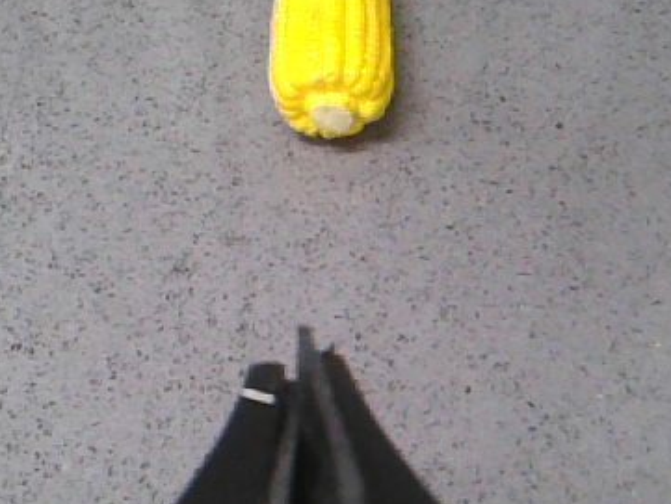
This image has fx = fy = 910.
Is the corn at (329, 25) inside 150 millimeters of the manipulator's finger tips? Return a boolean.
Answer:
False
